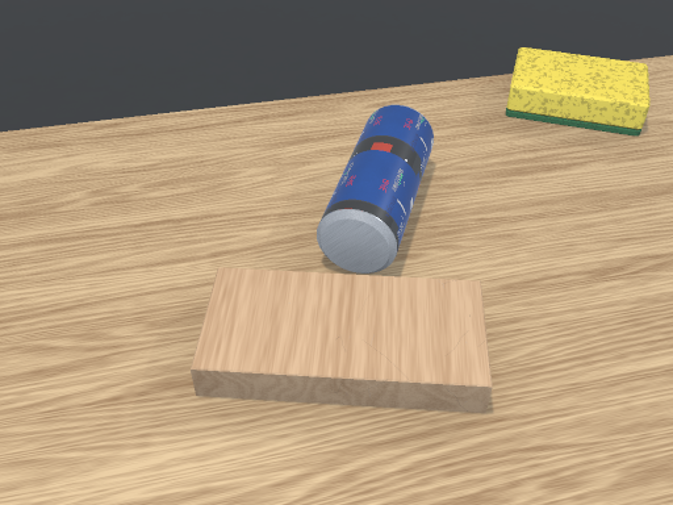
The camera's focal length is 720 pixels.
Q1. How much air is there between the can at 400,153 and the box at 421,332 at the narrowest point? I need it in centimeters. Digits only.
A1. 2

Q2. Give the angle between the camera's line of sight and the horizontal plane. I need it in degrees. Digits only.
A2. 43

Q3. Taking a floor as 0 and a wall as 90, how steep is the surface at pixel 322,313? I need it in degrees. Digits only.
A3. 0

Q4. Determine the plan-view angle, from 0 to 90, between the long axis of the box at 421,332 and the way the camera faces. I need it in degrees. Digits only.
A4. 86

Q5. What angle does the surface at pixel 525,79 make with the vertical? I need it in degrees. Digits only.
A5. 89

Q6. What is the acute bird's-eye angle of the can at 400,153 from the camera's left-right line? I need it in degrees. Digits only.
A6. 74

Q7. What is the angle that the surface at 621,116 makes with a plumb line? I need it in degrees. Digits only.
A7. 0

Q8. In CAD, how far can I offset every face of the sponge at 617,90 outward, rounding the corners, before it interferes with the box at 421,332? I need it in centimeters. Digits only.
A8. 23

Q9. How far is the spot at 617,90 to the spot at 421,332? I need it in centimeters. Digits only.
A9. 31

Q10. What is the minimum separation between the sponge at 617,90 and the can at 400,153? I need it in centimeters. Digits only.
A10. 10

